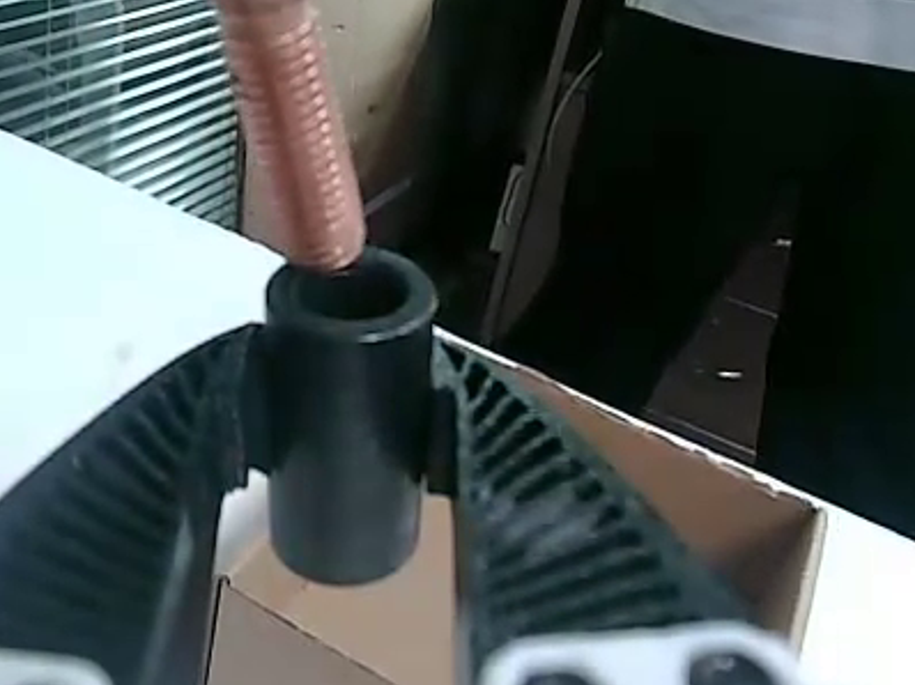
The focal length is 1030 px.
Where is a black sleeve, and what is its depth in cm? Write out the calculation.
Location: (352, 426)
Edges: (270, 417), (433, 417)
Size in pixels = 433 − 270 = 163 px
Physical size ≈ 2.0 cm
Depth = focal length × physical size / size in pixels = 1030 × 2.0 / 163 = 12.6 cm
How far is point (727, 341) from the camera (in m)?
1.175
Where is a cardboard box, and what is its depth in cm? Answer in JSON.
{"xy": [723, 506], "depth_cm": 37.5}
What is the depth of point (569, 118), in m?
1.093
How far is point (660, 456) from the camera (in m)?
0.380
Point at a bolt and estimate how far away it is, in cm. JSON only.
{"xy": [286, 70], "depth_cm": 10.0}
